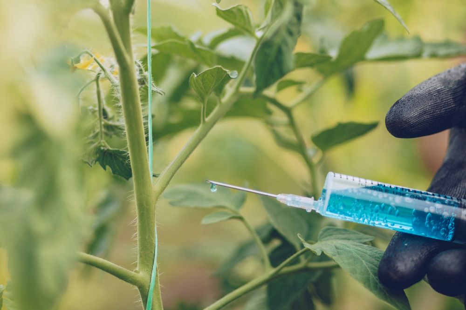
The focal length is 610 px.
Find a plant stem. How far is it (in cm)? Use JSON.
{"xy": [204, 126], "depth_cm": 31.9}
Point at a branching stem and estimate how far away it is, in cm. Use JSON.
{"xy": [110, 268], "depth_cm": 27.5}
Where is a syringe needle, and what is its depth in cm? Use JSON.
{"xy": [242, 189], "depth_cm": 31.7}
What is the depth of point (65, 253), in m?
0.215
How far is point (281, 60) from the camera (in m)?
0.326
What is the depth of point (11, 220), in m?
0.218
